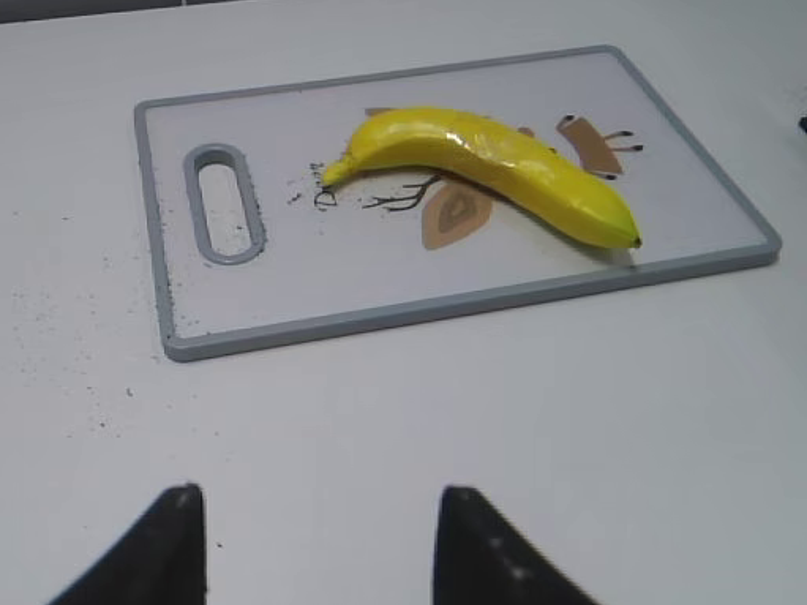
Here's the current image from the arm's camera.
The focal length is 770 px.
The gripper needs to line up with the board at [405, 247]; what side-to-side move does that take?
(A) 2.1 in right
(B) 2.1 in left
A
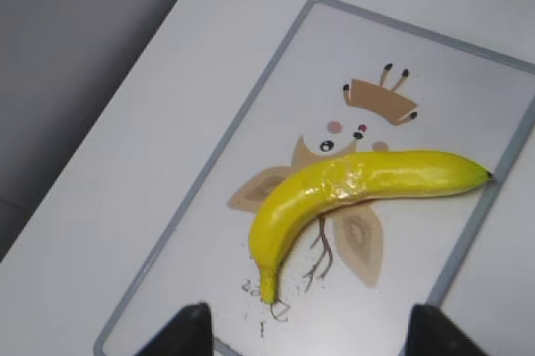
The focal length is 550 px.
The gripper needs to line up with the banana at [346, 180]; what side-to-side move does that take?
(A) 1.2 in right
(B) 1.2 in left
A
